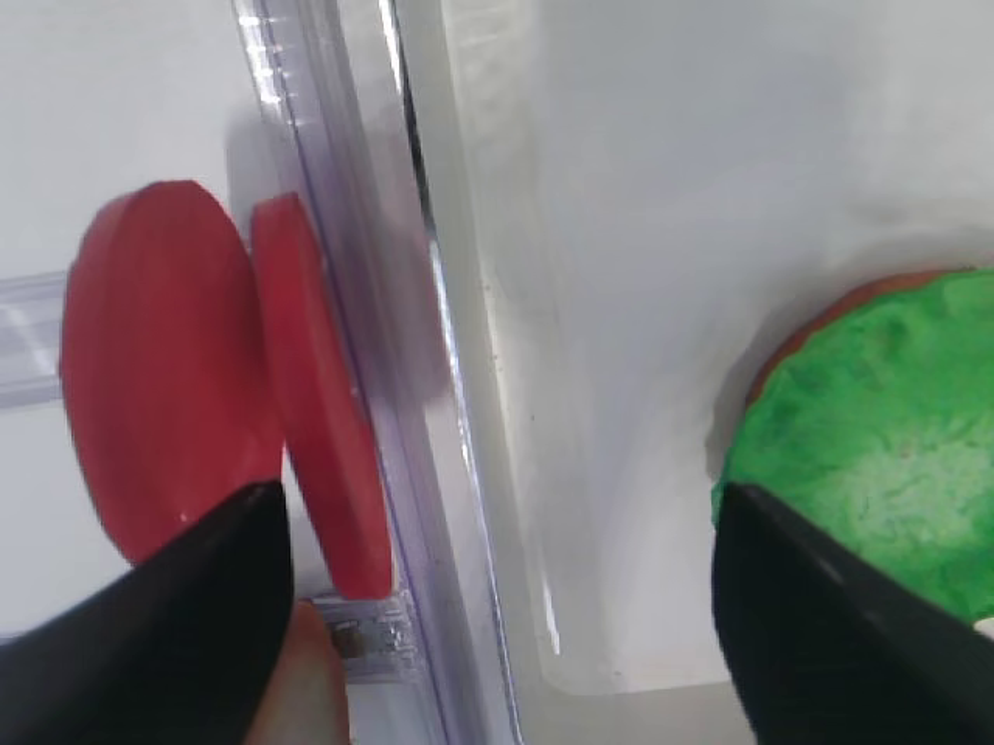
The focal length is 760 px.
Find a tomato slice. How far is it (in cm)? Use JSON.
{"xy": [326, 426], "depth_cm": 11.7}
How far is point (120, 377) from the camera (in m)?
0.119
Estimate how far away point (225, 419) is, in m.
0.152
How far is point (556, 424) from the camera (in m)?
0.215
